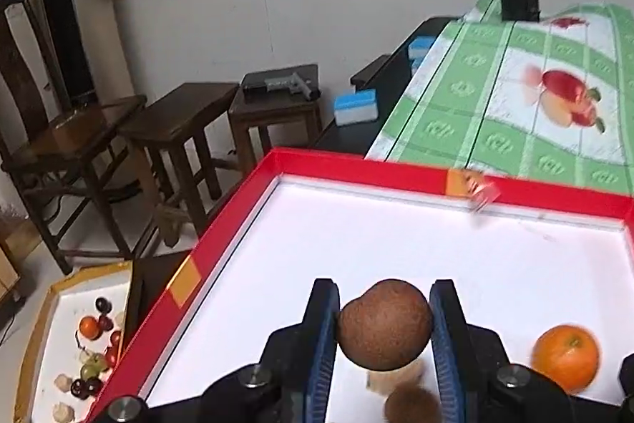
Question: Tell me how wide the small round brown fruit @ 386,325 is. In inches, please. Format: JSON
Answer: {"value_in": 1.0}

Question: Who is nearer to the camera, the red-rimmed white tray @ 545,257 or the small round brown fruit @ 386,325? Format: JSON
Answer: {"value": "small round brown fruit"}

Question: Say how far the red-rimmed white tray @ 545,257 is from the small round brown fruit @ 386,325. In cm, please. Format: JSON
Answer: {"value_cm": 18.5}

